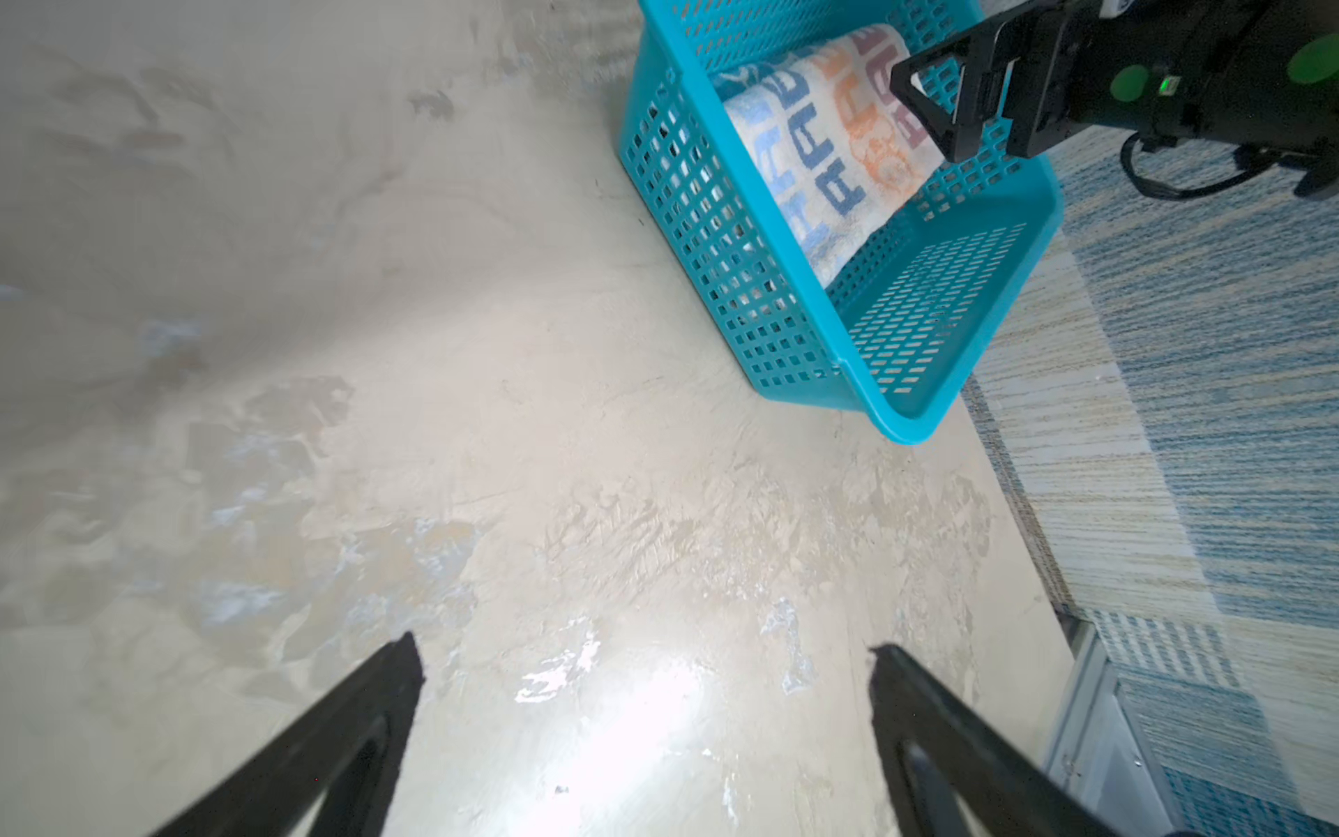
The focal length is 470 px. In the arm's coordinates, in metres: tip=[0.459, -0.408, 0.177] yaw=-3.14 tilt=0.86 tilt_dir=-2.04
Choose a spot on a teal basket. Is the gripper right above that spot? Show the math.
Teal basket: pixel (876, 344)
Where the gripper would land: (488, 600)
Error right in the image ≈ 0.245 m
Error up in the image ≈ 0.151 m
Image right, in the arm's axes = (cos(yaw), sin(yaw)) = (cos(-3.14), sin(-3.14)) = (-1.000, -0.002)
Image up, in the arm's axes = (-sin(yaw), cos(yaw)) = (0.002, -1.000)
Move = error right × image right + error up × image up = 0.245 × (-1.000, -0.002) + 0.151 × (0.002, -1.000) = (-0.245, -0.151) m
Target = tip + move = (0.459, -0.408) + (-0.245, -0.151) = (0.214, -0.559) m
Distance to move = √((-0.245)² + (-0.151)²) = 0.288 m
Lined up (within 0.02 m)? 0.288 ≥ 0.02, so no
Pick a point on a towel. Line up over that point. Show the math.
Towel: pixel (844, 152)
Where the gripper would land: (488, 600)
Error right in the image ≈ 0.225 m
Error up in the image ≈ 0.289 m
Image right, in the arm's axes = (cos(yaw), sin(yaw)) = (cos(-3.14), sin(-3.14)) = (-1.000, -0.002)
Image up, in the arm's axes = (-sin(yaw), cos(yaw)) = (0.002, -1.000)
Move = error right × image right + error up × image up = 0.225 × (-1.000, -0.002) + 0.289 × (0.002, -1.000) = (-0.224, -0.289) m
Target = tip + move = (0.459, -0.408) + (-0.224, -0.289) = (0.235, -0.697) m
Distance to move = √((-0.224)² + (-0.289)²) = 0.366 m
Lined up before the move (within 0.02 m)? 0.366 ≥ 0.02, so no
